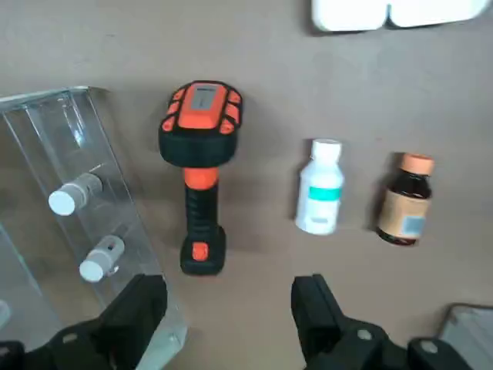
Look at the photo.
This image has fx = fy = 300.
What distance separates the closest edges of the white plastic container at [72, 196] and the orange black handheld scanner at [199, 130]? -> 4.2 in
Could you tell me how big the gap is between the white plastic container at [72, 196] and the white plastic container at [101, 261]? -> 2.1 in
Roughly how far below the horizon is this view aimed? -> 70°
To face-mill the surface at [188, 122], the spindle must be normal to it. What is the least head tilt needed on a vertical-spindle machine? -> 47°
